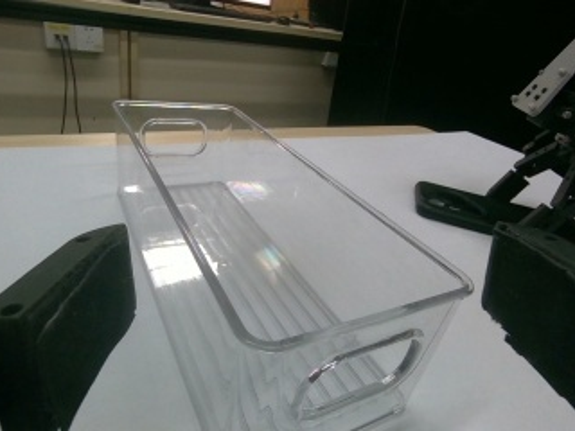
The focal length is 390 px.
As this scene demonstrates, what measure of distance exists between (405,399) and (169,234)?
0.425ft

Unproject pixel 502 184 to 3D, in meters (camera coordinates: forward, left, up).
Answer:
(0.425, -0.229, 0.034)

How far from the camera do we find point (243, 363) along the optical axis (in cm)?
10.8

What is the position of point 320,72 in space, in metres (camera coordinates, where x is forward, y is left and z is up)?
(1.923, -0.161, 0.703)

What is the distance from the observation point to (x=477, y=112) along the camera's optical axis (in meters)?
1.356

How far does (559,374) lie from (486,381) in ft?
0.498

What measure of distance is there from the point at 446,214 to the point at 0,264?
0.352m

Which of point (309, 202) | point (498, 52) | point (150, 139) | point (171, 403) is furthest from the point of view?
point (498, 52)

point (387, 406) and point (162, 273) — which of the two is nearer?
point (387, 406)

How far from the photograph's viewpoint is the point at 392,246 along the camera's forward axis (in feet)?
0.606

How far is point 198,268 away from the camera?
0.428 ft

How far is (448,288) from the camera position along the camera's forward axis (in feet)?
0.527

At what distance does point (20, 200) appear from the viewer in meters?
0.287

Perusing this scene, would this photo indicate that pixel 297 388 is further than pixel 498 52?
No

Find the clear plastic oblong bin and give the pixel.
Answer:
[266,261]

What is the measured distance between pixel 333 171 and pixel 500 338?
0.826ft

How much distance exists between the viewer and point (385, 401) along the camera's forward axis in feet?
0.559

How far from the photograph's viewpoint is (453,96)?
1432 millimetres
